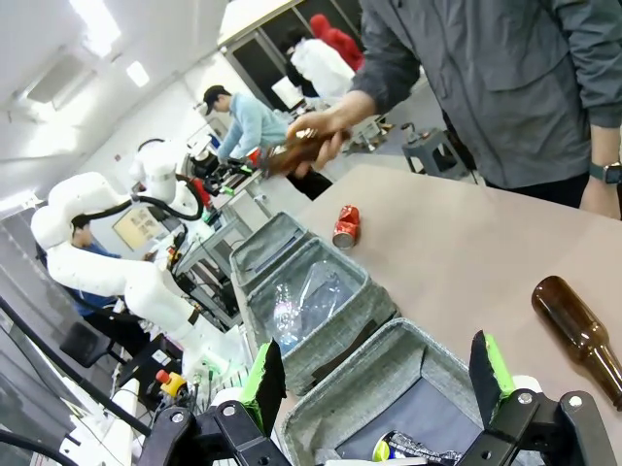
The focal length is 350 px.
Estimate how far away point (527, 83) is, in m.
0.428
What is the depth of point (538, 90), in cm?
42.5
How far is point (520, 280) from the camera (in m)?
0.432
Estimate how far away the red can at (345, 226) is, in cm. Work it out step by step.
Physical size ≈ 5.7 cm
Edges: (335, 224), (359, 230)
Size in the image = √((359 - 335)² + (230 - 224)²) = 25 px
Distance from the camera = focal length × physical size / size in the image = 350 × 5.7 / 25 = 79.8 cm
